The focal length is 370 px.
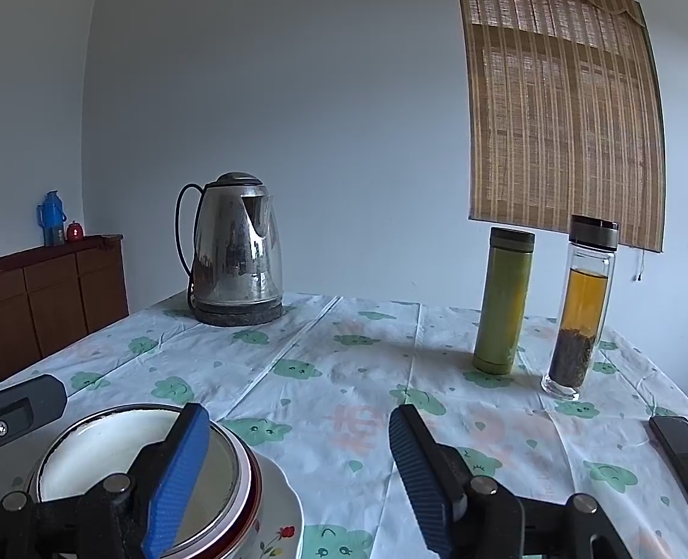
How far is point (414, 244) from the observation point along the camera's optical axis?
5.764 feet

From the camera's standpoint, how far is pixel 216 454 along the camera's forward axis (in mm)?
153

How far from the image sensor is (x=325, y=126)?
1.713 meters

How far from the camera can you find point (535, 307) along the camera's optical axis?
5.571 feet

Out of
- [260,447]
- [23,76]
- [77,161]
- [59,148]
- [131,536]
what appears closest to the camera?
[131,536]

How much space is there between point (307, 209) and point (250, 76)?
0.812m

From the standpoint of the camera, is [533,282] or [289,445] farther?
[533,282]

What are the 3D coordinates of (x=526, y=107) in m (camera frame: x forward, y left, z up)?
(1.530, -0.925, 0.862)

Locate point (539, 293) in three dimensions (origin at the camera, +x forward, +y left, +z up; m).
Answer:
(1.682, -0.996, -0.049)

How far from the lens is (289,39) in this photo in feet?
5.368

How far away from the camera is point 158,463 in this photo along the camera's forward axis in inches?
2.92

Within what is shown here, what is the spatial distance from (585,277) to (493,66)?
1.647m

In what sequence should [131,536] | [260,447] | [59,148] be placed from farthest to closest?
[59,148] → [260,447] → [131,536]

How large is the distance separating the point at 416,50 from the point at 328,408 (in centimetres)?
177.1

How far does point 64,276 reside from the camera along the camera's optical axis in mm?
1684

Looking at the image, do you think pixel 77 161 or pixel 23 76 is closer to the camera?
pixel 23 76

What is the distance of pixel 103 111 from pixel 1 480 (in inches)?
103.97

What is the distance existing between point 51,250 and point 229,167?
47.29 inches

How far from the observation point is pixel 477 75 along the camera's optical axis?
155.3cm

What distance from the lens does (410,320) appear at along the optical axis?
636mm

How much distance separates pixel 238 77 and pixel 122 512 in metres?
2.104

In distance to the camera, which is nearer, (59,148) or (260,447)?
(260,447)

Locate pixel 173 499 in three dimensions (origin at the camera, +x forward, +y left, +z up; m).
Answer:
(0.070, 0.040, -0.053)
